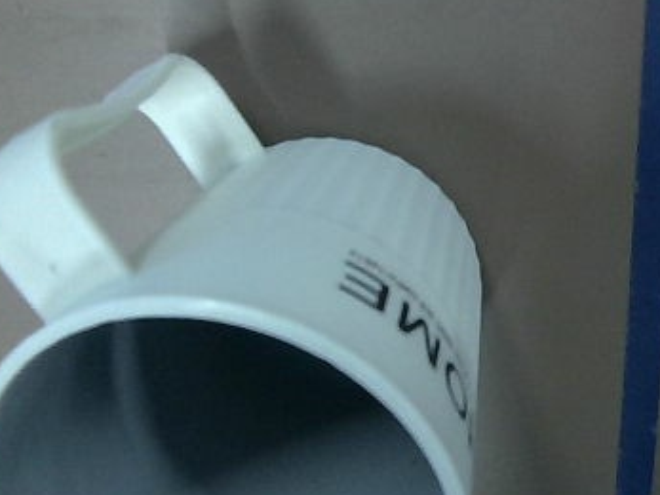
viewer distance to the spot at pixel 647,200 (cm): 20.7
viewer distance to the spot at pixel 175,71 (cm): 20.6
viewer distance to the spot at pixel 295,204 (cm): 17.1
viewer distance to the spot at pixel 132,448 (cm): 19.2
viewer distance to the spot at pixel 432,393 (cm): 13.8
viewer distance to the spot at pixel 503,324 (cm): 22.8
